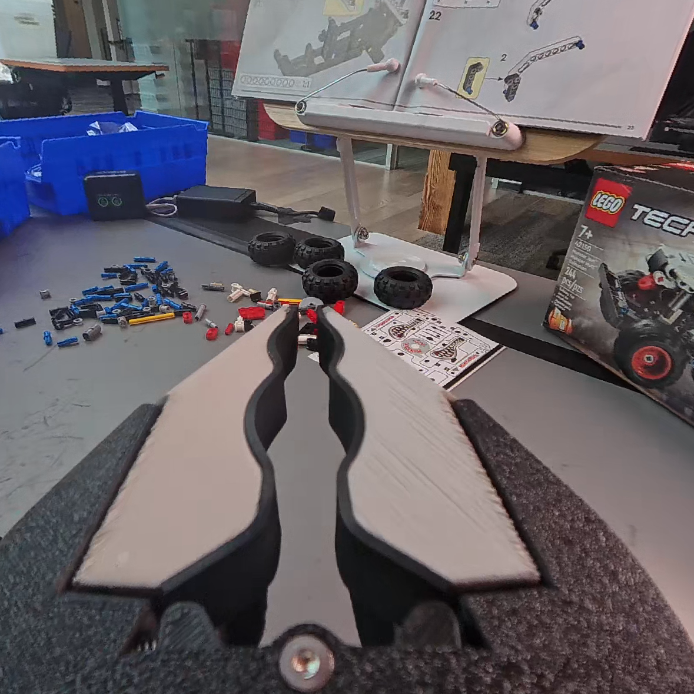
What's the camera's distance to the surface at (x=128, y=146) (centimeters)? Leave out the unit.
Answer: 68.6
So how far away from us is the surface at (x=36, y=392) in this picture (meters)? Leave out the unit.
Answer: 0.325
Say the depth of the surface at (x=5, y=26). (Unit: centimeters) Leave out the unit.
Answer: 348.9
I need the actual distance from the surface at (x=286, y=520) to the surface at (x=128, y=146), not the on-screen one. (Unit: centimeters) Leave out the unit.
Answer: 65.4
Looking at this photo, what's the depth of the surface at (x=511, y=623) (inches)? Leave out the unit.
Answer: 2.4
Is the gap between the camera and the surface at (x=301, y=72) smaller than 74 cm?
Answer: yes
